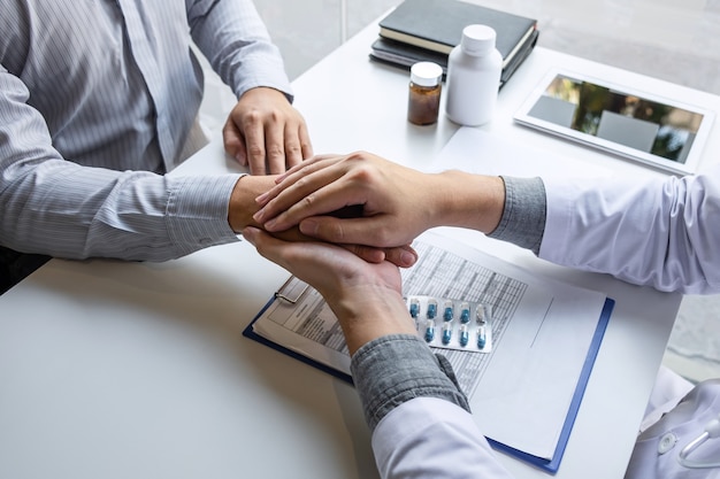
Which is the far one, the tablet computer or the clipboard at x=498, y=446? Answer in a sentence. Between the tablet computer and the clipboard at x=498, y=446, the more distant from the lens is the tablet computer.
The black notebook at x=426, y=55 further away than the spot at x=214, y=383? yep
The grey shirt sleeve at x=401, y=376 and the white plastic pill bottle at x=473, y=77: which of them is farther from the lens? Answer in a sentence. Comparing the grey shirt sleeve at x=401, y=376 with the white plastic pill bottle at x=473, y=77, the object at greater depth is the white plastic pill bottle.
